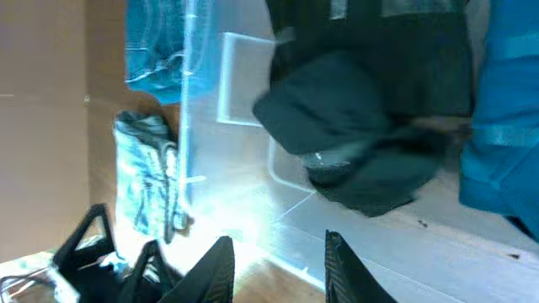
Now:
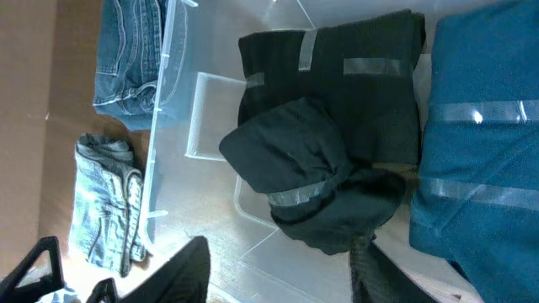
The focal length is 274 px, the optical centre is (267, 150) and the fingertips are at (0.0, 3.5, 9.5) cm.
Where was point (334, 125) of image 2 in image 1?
[369, 80]
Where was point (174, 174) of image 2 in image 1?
[208, 143]
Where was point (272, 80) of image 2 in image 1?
[303, 34]
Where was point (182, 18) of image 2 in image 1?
out of view
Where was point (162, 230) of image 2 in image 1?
[200, 197]
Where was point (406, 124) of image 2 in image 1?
[456, 68]
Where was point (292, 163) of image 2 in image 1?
[325, 123]
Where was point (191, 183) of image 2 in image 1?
[225, 150]
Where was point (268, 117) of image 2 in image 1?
[299, 76]
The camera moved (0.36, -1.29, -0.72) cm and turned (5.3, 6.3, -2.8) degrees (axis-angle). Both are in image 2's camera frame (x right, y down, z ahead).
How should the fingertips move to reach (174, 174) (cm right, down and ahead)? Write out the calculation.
In image 1: (208, 143)
Lens distortion: small
With the camera's turn undone = (208, 143) rotated by (-5.3, -6.3, 2.8) degrees = (175, 165)
Disparity in y = 165 - 174 = -9 px, too small to triangulate
Depth: about 28.0 cm
Right of the camera = (x - centre x) * depth / focal length = (174 - 267) * 28.0 / 274 = -9.5 cm
Down from the camera = (y - centre y) * depth / focal length = (174 - 150) * 28.0 / 274 = 2.5 cm
From the fingertips = (right, down, depth) - fingertips = (-9.5, 2.5, 28.0) - (0.0, 3.5, 9.5) = (-9.5, -1.0, 18.5) cm
Between the fingers? no
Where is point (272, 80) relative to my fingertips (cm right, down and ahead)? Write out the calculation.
In image 1: (303, 34)
Lens distortion: small
With the camera's turn undone = (303, 34) rotated by (-5.3, -6.3, 2.8) degrees = (277, 65)
Disparity in y = 65 - 80 = -15 px
Pixels from centre = 65 - 150 = -85 px
Depth = (focal length * move down - pixels from centre * move ahead) / disparity = (274 * (-1.29) - (-85) * (-0.72)) / (-15) = (-353.46 - 61.2) / (-15) = -414.66 / (-15) = 27.6 cm
Right of the camera = (x - centre x) * depth / focal length = (272 - 267) * 27.6 / 274 = 0.5 cm
Down from the camera = (y - centre y) * depth / focal length = (80 - 150) * 27.6 / 274 = -7.1 cm
From the fingertips = (right, down, depth) - fingertips = (0.5, -7.1, 27.6) - (0.0, 3.5, 9.5) = (0.5, -10.6, 18.1) cm
Between the fingers? no
